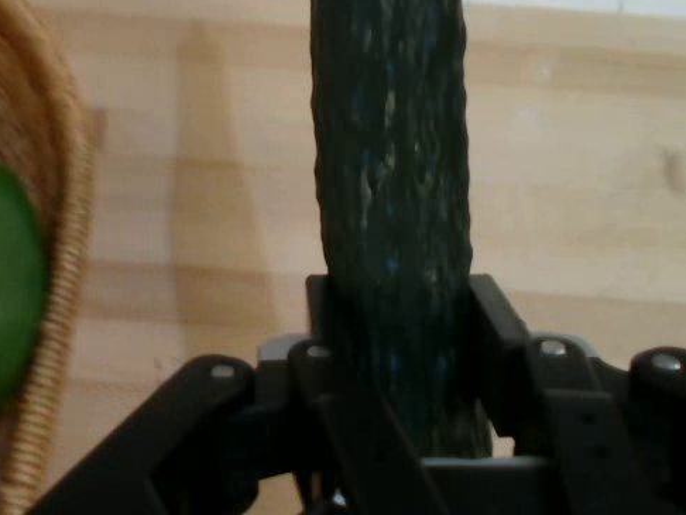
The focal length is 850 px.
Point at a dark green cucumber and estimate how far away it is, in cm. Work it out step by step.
Position in the image: (387, 13)
Opposite edges: (317, 152), (468, 143)
Span in pixels = √((468 - 317)² + (152 - 143)²) = 151 px
True span ≈ 2.9 cm
Distance from the camera = focal length × true span / span in pixels = 850 × 2.9 / 151 = 16.3 cm
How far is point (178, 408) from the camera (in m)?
0.122
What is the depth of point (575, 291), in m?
0.353
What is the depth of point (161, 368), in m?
0.330
